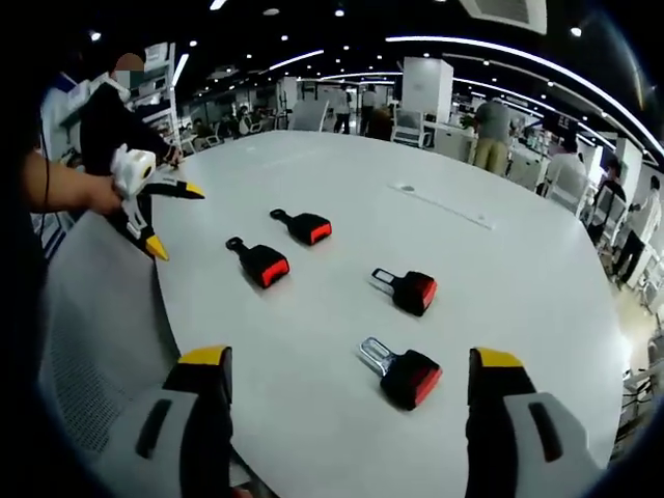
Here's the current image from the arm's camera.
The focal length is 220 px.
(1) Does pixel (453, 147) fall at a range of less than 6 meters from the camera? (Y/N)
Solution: Y.
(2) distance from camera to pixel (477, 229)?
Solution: 0.41 meters.
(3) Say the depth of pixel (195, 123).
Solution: 3.88 meters.
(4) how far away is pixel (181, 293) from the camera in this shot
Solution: 0.28 meters.
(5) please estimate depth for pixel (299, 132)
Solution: 1.45 meters.
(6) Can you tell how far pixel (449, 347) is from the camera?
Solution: 0.22 meters.
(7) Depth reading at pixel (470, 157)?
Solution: 2.56 meters.
